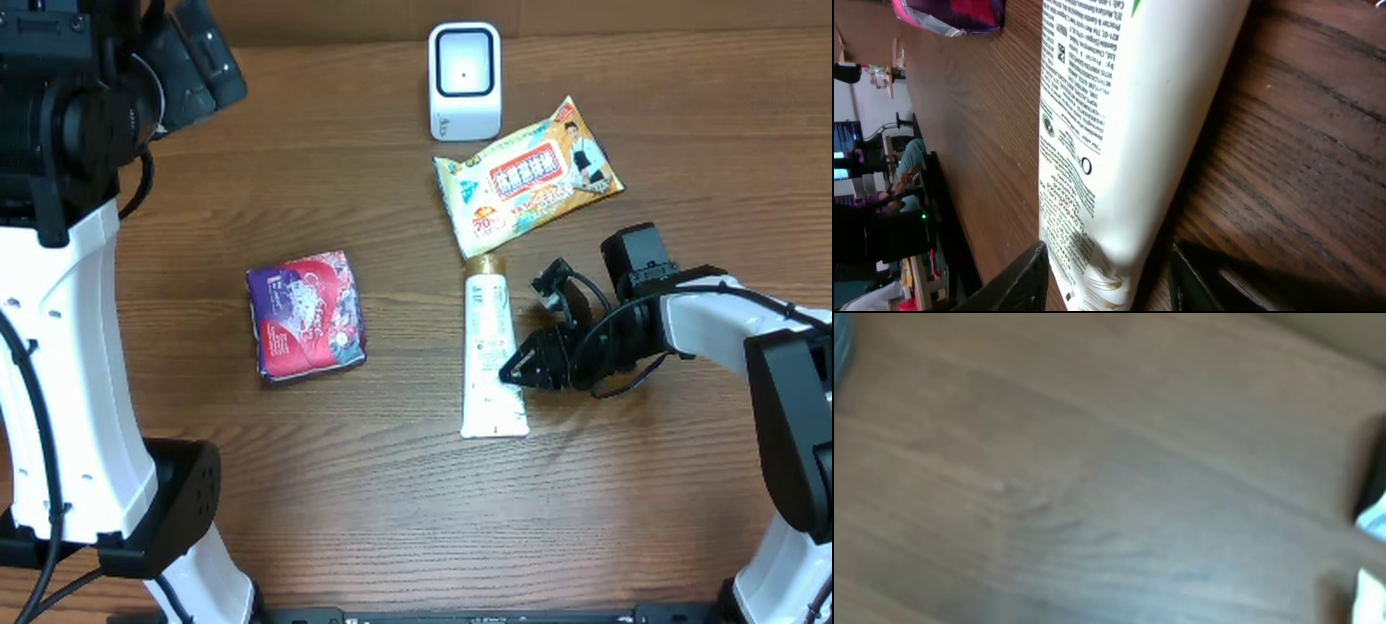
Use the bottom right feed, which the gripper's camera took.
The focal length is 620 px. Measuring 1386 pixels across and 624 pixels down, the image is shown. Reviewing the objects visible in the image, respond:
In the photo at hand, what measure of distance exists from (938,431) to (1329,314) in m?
0.368

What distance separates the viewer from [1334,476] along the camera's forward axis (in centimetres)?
56.9

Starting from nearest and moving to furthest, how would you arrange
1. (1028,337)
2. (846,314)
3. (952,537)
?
(846,314) → (952,537) → (1028,337)

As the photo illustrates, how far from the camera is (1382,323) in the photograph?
55.1cm

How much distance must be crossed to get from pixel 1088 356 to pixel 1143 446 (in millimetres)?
98

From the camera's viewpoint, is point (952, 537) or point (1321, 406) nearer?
point (952, 537)

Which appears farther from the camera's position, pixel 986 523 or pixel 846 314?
pixel 986 523

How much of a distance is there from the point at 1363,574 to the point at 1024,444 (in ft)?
1.031

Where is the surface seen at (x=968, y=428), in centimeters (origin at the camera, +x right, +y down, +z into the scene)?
(-12.1, -3.4, 53.5)

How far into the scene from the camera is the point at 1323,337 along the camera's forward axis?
1.966 feet

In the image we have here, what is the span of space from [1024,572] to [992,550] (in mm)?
33

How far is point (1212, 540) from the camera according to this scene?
1.759 ft

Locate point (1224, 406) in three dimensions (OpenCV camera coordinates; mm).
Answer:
(105, -58, 574)

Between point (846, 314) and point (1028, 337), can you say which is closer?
point (846, 314)

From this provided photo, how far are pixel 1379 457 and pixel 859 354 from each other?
47.4 centimetres

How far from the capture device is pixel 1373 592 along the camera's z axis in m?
0.535

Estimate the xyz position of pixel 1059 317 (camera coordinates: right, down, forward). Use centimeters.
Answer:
(-4.7, -14.0, 57.6)

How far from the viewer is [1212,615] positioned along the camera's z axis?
51.9 cm

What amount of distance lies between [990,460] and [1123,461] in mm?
115

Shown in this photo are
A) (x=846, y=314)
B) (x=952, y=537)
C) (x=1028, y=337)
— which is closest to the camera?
(x=846, y=314)

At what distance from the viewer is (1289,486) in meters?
0.560

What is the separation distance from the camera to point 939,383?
54.3 cm

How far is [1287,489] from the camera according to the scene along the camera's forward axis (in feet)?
1.835
